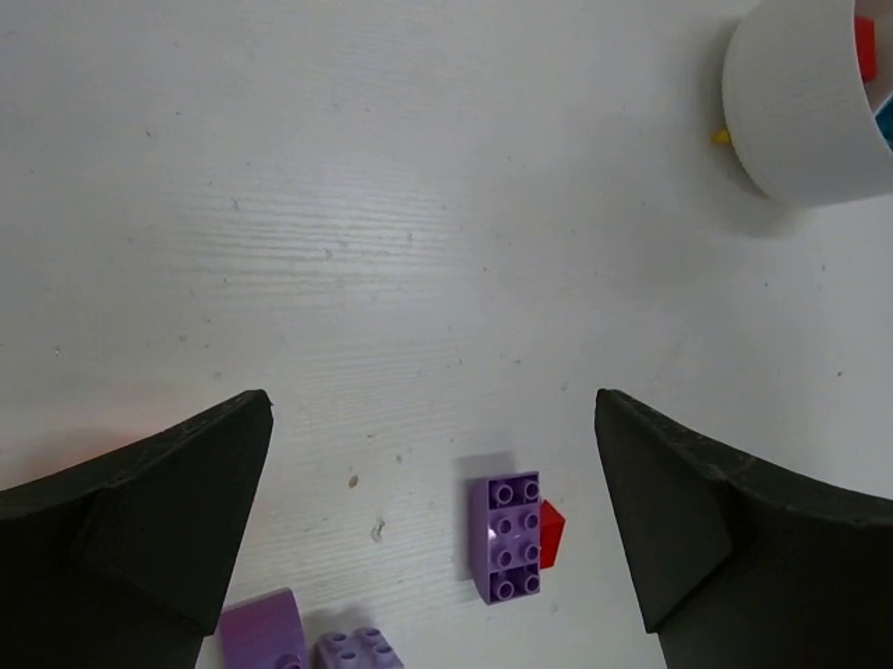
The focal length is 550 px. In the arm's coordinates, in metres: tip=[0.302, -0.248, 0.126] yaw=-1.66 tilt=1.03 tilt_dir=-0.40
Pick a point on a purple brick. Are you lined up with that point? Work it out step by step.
Purple brick: pixel (504, 505)
Going straight down, the gripper lands at: (328, 392)
Gap right in the image ≈ 0.086 m
Gap up in the image ≈ -0.059 m
Image right, in the arm's axes = (cos(yaw), sin(yaw)) = (cos(-1.66), sin(-1.66)) = (-0.089, -0.996)
Image up, in the arm's axes = (-sin(yaw), cos(yaw)) = (0.996, -0.089)
Move = gap right × image right + gap up × image up = 0.086 × (-0.089, -0.996) + (-0.059) × (0.996, -0.089) = (-0.066, -0.080) m
Target = tip + move = (0.302, -0.248) + (-0.066, -0.080) = (0.236, -0.328) m
Length of the move = √((-0.066)² + (-0.080)²) = 0.104 m
Lined up (within 0.02 m)? 0.104 ≥ 0.02, so no
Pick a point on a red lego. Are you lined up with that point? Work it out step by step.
Red lego: pixel (550, 519)
Going straight down, the gripper lands at: (328, 392)
Gap right in the image ≈ 0.115 m
Gap up in the image ≈ -0.069 m
Image right, in the arm's axes = (cos(yaw), sin(yaw)) = (cos(-1.66), sin(-1.66)) = (-0.089, -0.996)
Image up, in the arm's axes = (-sin(yaw), cos(yaw)) = (0.996, -0.089)
Move = gap right × image right + gap up × image up = 0.115 × (-0.089, -0.996) + (-0.069) × (0.996, -0.089) = (-0.079, -0.108) m
Target = tip + move = (0.302, -0.248) + (-0.079, -0.108) = (0.223, -0.356) m
Length of the move = √((-0.079)² + (-0.108)²) = 0.134 m
Lined up (within 0.02 m)? 0.134 ≥ 0.02, so no
